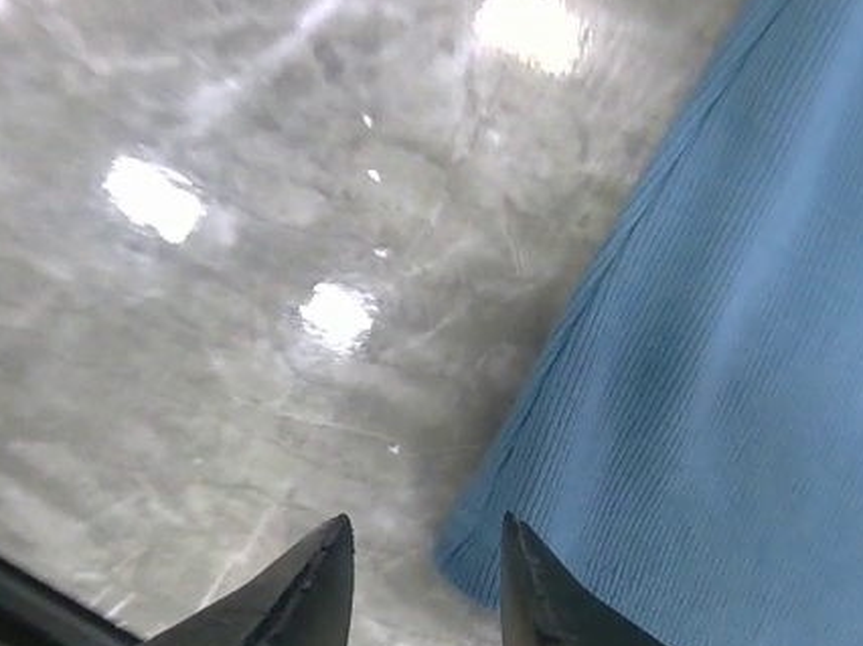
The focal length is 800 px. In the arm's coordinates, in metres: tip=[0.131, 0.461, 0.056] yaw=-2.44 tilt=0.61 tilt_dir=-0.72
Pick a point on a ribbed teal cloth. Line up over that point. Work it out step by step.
Ribbed teal cloth: at (793, 434)
Spot straight below the gripper: (448, 477)
Gap right in the picture ~ 0.077 m
Gap up in the picture ~ 0.012 m
Picture right, in the arm's axes = (cos(yaw), sin(yaw)) = (cos(-2.44), sin(-2.44)) = (-0.764, -0.645)
Picture up, in the arm's axes = (-sin(yaw), cos(yaw)) = (0.645, -0.764)
Move = gap right * picture right + gap up * picture up = 0.077 * (-0.764, -0.645) + 0.012 * (0.645, -0.764) = (-0.051, -0.059) m
New position = tip + move = (0.131, 0.461) + (-0.051, -0.059) = (0.080, 0.402) m
Length of the move = sqrt((-0.051)**2 + (-0.059)**2) = 0.078 m
Already lined up (within 0.02 m)? 0.078 >= 0.02, so no
